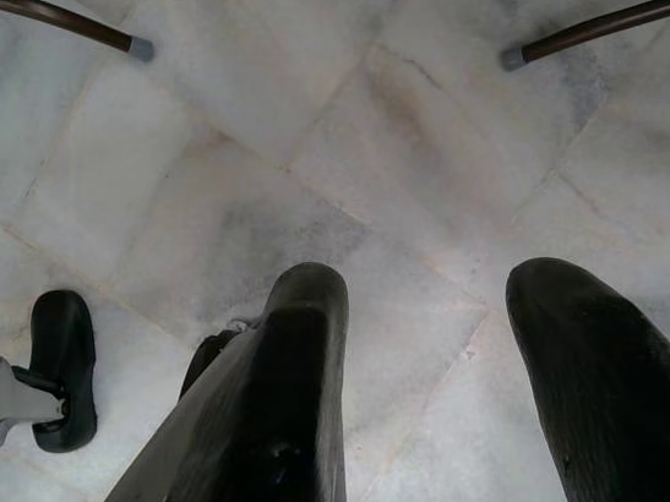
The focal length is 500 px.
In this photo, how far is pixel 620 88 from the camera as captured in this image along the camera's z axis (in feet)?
1.985

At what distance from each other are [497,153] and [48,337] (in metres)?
0.587

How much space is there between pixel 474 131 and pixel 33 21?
55.9 centimetres

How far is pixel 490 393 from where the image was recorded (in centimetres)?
61.4

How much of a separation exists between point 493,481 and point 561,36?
545 millimetres

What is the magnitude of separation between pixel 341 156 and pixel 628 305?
0.560 metres

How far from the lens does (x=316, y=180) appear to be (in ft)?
2.032

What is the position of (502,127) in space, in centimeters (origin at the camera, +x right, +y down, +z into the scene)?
(21.1, -15.4, 61.1)

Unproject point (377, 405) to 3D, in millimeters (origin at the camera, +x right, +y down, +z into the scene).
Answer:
(54, 194, 617)

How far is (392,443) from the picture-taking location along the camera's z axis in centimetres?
61.6

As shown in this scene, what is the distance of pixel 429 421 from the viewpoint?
0.615 meters

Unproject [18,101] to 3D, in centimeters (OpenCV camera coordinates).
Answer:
(-39.0, -18.5, 62.2)

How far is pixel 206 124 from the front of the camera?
620 mm

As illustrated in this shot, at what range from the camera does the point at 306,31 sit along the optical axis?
614 mm

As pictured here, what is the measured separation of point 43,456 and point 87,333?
0.542 ft

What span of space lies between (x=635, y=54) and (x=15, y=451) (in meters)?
0.920

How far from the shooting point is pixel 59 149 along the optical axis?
2.048ft

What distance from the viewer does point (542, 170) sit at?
0.611 m
